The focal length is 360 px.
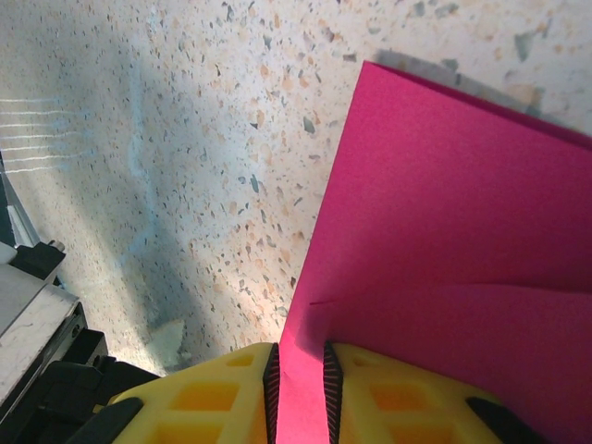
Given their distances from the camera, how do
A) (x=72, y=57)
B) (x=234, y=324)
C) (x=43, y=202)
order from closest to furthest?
(x=234, y=324), (x=72, y=57), (x=43, y=202)

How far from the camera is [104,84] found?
0.553 feet

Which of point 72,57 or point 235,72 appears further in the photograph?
point 72,57

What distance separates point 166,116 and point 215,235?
48 mm

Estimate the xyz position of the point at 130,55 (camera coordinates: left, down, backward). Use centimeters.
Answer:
(6.6, -6.7, -14.1)

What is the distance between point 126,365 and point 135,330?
0.079 meters

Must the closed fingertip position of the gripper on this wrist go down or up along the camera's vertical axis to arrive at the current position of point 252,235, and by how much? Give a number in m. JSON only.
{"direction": "up", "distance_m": 0.032}

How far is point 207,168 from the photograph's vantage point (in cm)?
11.9

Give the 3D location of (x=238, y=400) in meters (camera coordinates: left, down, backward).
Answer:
(0.010, 0.030, -0.061)

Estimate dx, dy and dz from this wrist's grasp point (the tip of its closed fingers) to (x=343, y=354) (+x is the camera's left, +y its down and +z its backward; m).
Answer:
(-0.009, -0.006, 0.013)

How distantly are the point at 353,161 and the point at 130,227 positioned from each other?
149 mm

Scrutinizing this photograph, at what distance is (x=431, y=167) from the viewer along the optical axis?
0.061 m

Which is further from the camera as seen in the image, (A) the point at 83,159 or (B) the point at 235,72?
(A) the point at 83,159

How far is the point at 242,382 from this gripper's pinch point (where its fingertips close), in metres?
0.028

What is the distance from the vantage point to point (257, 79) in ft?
0.303

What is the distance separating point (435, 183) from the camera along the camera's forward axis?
0.201ft

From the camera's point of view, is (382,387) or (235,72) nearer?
(382,387)

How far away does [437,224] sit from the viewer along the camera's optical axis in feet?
0.205

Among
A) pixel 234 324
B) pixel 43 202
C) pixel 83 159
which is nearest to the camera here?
pixel 234 324

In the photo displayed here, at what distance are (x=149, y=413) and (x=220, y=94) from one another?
0.083m

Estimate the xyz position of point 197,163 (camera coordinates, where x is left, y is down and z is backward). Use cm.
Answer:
(3.4, -2.1, -12.3)

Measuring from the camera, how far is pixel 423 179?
0.206ft

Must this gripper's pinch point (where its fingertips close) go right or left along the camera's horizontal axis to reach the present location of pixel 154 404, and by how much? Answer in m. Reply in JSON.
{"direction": "left", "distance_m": 0.025}

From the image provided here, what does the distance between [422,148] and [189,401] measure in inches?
2.47

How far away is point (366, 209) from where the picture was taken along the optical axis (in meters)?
0.073

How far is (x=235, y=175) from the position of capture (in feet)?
0.357
